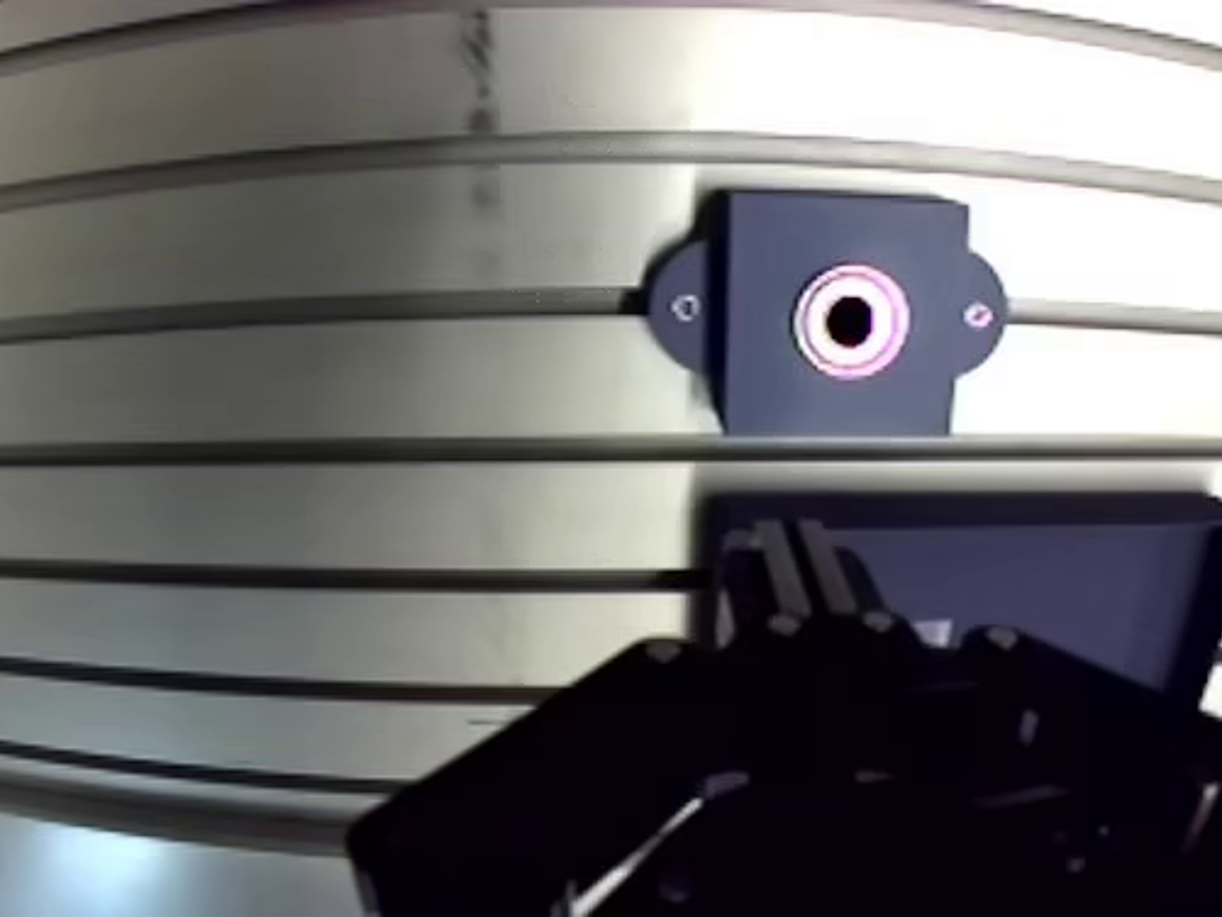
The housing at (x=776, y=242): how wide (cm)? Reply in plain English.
The housing at (x=776, y=242) is roughly 7.5 centimeters across.
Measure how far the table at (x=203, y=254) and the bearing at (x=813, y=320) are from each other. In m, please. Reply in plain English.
The Euclidean distance from the table at (x=203, y=254) to the bearing at (x=813, y=320) measures 0.200 meters.
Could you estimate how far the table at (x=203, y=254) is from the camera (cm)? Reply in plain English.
The range from the camera to the table at (x=203, y=254) is 28.7 centimeters.
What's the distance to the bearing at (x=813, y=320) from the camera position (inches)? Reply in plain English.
Seen from the camera, the bearing at (x=813, y=320) lies at a depth of 10.7 inches.
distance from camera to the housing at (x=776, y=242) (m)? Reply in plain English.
The housing at (x=776, y=242) appears at a camera distance of 0.266 meters.
